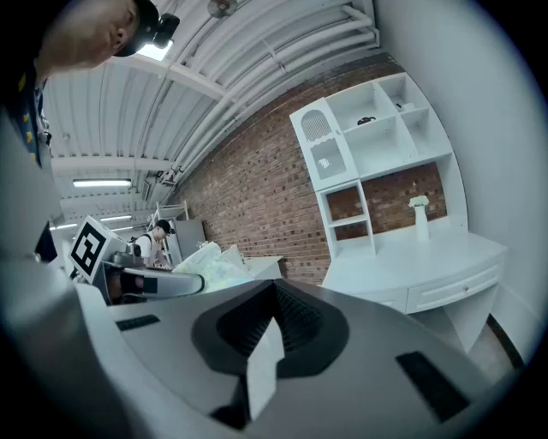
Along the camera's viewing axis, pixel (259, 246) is 1.597 m out.
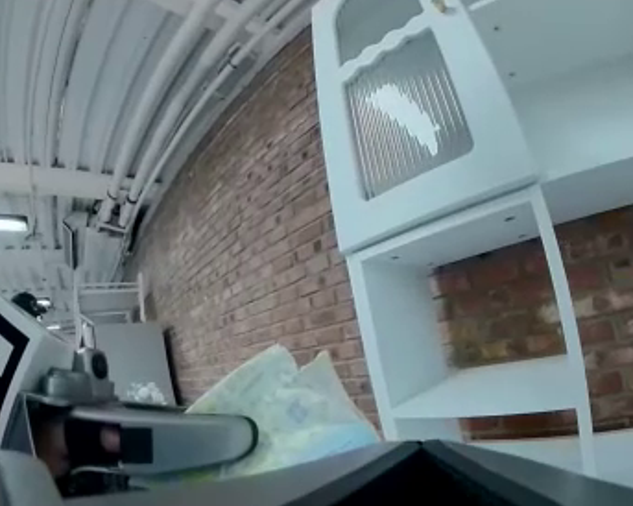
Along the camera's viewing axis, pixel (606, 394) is 0.306 m out.
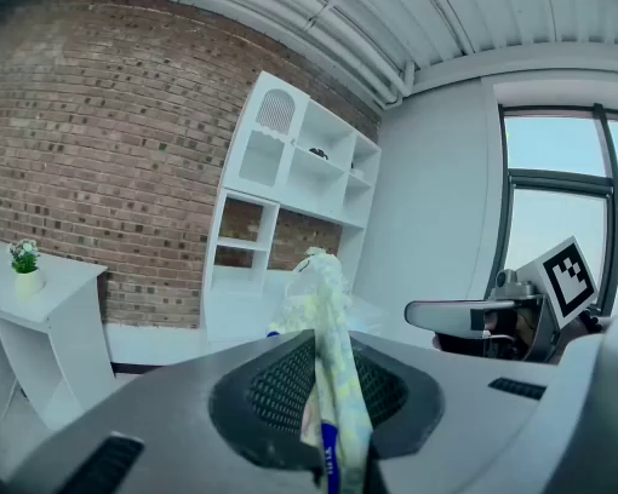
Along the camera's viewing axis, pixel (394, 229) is 1.434 m out.
